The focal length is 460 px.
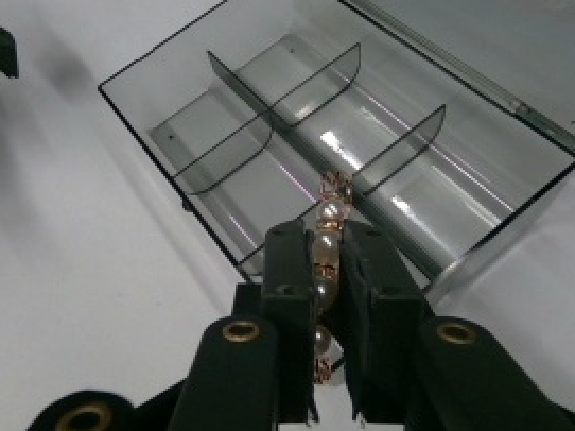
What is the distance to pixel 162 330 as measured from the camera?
21.4 centimetres

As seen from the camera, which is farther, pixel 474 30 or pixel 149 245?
pixel 474 30

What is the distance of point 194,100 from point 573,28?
0.213 metres

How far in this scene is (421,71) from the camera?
0.253 meters

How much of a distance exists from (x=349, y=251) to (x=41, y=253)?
0.698 feet

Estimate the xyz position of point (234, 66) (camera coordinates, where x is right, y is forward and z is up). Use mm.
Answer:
(-32, 277, 89)

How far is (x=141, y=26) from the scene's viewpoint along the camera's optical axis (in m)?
0.318

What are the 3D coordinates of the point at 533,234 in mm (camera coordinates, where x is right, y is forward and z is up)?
(108, 204, -8)

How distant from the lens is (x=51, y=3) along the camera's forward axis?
1.154 feet

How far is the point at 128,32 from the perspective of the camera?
0.318m

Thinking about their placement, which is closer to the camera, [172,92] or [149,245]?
[149,245]

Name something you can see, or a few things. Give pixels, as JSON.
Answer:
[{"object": "pearl bracelet", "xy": [325, 253]}]

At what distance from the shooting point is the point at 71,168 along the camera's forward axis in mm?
270

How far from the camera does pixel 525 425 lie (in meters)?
0.051

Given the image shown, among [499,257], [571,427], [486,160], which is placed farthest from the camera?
[486,160]

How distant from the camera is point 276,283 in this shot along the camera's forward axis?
0.255ft

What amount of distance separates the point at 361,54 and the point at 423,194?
0.085 m

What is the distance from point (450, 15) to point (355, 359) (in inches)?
9.89
